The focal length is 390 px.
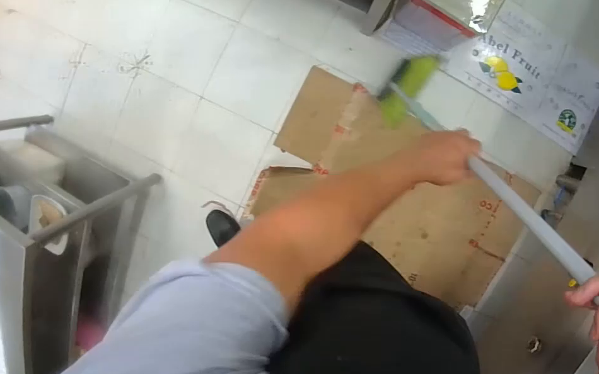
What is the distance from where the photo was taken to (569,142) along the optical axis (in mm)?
1332

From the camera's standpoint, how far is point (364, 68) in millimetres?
1335

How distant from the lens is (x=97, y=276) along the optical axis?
3.994 ft

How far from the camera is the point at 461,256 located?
1.49 m

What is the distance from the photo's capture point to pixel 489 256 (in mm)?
1473

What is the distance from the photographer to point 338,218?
0.41m

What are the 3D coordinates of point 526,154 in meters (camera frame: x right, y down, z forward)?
(0.893, -0.136, 1.354)

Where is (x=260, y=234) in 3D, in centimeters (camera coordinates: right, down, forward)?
(-3.7, 4.4, 36.5)

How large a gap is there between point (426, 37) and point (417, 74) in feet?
0.48

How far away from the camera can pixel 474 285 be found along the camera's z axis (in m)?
1.53

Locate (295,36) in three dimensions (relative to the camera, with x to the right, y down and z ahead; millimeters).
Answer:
(-29, -555, 1363)

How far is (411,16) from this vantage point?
1.27 metres

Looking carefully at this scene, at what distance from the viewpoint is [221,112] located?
141.6 centimetres
